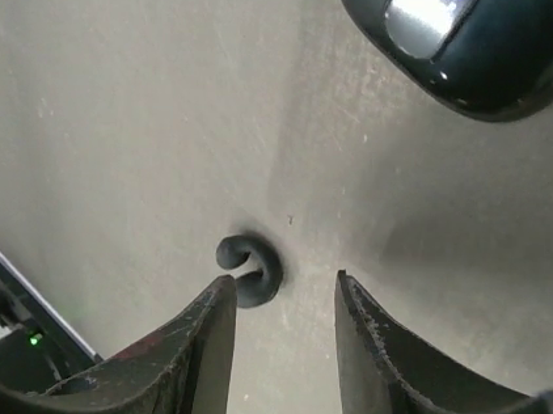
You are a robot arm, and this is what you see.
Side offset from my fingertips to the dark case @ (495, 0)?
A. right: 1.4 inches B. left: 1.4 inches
A
